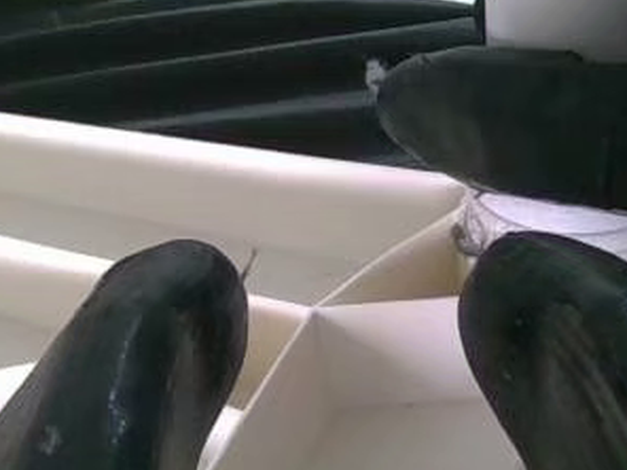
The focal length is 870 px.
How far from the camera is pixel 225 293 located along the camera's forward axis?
93mm

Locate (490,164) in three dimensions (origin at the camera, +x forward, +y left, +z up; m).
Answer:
(0.164, -0.033, 0.013)

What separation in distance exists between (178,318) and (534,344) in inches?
1.33

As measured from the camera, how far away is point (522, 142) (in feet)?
0.51

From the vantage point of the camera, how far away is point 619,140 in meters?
0.14

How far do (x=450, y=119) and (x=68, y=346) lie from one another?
0.11 metres

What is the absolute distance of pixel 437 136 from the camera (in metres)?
0.17

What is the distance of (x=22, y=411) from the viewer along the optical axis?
6.5 cm

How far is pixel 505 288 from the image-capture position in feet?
0.30

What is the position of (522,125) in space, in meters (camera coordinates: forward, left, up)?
(0.154, -0.037, 0.019)

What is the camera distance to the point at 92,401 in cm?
6.4

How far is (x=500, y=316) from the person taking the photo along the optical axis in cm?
9.2

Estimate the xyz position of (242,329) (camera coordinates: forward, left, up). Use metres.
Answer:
(0.099, 0.008, -0.011)

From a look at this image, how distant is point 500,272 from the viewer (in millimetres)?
93
